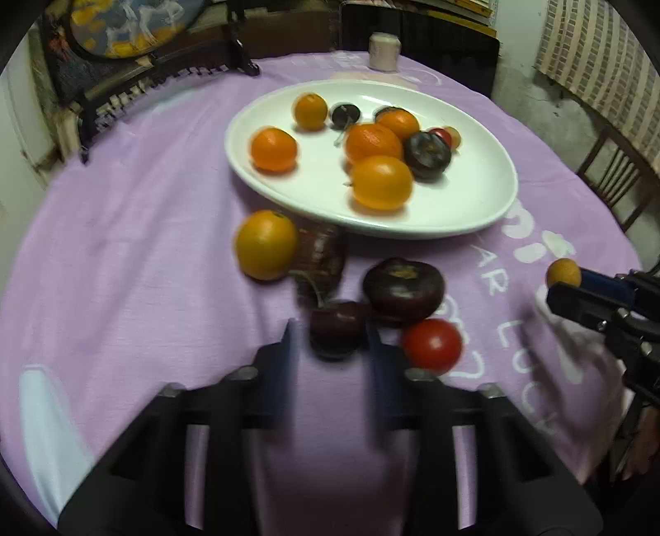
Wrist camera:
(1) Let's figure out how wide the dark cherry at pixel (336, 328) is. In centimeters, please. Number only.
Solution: 2.6
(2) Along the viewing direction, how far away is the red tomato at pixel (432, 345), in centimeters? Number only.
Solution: 10.3
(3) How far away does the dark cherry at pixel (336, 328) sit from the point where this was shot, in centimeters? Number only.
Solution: 10.9
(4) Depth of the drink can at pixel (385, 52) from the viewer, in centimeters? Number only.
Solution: 38.2
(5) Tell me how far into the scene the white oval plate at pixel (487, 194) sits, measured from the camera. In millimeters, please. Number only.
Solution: 173
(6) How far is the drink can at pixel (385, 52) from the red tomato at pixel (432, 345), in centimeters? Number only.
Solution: 55.2
